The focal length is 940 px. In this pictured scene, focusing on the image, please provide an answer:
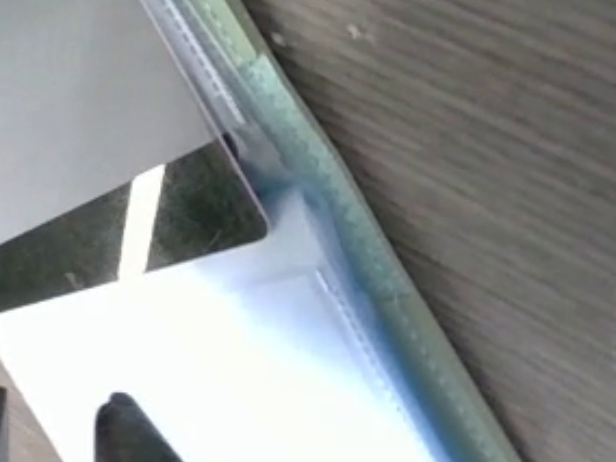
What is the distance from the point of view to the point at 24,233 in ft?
0.578

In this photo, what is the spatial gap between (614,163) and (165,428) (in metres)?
0.098

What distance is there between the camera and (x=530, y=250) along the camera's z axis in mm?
143

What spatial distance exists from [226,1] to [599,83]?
0.162ft

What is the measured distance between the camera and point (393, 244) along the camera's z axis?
153 millimetres

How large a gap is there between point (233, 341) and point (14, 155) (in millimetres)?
52

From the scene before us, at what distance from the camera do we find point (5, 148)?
0.167 m

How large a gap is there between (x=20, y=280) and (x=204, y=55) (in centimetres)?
7.1

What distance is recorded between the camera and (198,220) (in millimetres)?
157

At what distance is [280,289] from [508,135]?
44 millimetres

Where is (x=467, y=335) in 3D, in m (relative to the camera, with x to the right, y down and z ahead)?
(0.024, 0.016, 0.156)

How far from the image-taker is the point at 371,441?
16.8 cm

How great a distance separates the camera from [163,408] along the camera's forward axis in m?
0.186

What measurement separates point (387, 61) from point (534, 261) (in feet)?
0.115

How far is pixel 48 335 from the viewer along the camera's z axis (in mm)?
191

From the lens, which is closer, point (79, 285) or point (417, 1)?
point (417, 1)

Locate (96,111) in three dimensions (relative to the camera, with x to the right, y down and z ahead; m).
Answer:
(-0.035, -0.020, 0.153)

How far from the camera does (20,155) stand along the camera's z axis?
0.166 meters

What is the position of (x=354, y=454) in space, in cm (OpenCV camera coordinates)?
(0.8, 4.0, 17.1)

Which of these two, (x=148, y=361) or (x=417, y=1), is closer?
(x=417, y=1)
